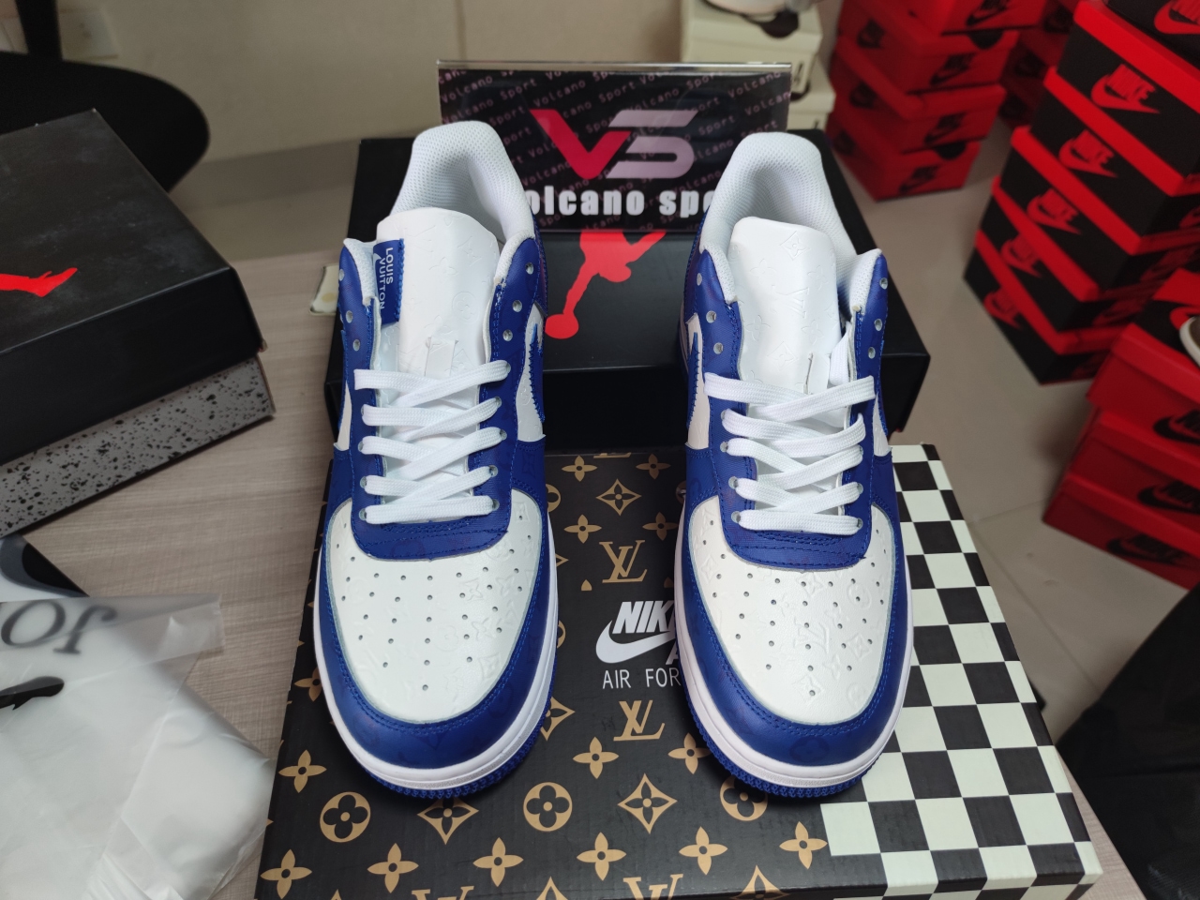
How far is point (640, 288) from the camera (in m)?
0.531
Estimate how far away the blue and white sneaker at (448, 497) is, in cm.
37.0
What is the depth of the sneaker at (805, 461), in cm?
37.9
